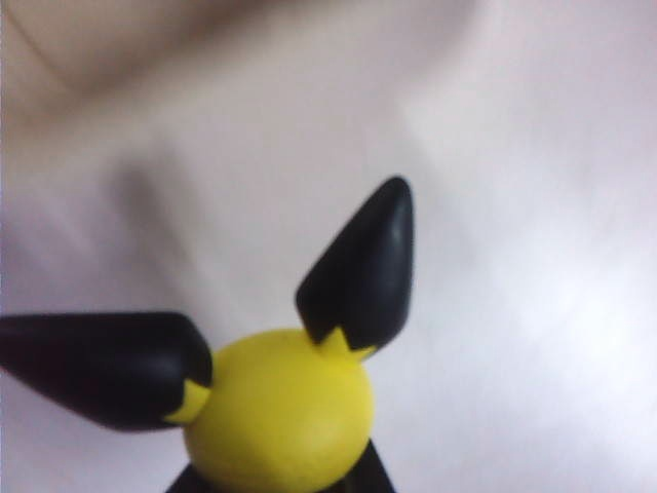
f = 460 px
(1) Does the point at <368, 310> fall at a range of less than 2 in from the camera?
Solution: no
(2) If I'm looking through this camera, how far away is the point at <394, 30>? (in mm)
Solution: roughly 134 mm
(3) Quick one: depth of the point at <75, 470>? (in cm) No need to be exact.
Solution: roughly 13 cm
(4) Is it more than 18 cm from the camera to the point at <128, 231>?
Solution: no
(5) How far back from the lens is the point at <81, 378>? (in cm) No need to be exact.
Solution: roughly 7 cm
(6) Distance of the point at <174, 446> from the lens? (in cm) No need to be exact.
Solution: roughly 14 cm
